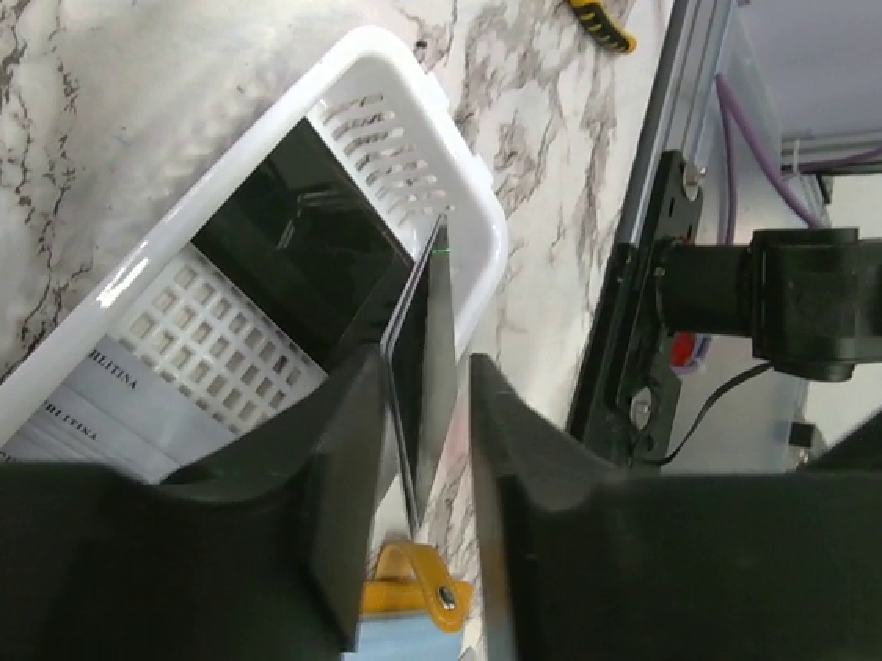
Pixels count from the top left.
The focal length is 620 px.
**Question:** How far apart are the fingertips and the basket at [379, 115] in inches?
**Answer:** 5

